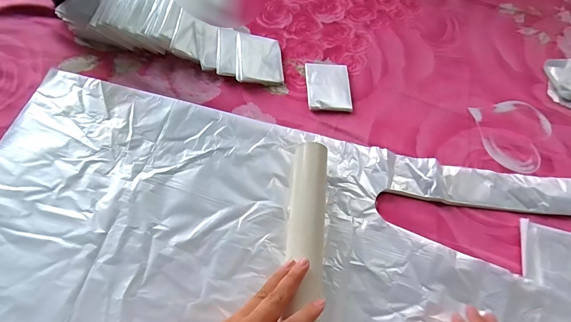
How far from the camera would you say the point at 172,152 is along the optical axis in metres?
0.407

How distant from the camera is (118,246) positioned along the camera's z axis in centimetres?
35.1

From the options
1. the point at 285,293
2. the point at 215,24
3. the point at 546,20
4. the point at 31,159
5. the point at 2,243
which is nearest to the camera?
the point at 285,293

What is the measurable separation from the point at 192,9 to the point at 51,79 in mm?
217

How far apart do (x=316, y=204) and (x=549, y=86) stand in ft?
1.429

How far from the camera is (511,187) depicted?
422 mm

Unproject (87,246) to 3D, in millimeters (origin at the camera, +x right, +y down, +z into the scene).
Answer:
(-212, 91, 347)

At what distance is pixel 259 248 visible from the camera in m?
0.363

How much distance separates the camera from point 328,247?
37.2cm

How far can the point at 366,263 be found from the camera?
0.366 m

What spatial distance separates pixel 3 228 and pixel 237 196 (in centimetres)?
25.1

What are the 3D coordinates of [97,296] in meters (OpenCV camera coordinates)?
(-0.190, 0.136, 0.329)

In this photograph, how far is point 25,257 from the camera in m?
0.337

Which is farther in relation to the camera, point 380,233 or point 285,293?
point 380,233

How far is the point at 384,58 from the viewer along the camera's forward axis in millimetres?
517

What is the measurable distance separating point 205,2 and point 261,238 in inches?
14.68

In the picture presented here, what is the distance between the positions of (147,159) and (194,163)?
0.058 meters

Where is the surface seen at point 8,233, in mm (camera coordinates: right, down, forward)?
(-295, 78, 345)

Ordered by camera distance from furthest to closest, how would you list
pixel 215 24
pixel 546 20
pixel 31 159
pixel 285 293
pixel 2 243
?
1. pixel 546 20
2. pixel 215 24
3. pixel 31 159
4. pixel 2 243
5. pixel 285 293

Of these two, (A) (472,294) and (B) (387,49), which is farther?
(B) (387,49)

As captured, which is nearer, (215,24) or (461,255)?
(461,255)

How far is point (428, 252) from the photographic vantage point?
373 millimetres

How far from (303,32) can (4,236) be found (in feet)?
1.546
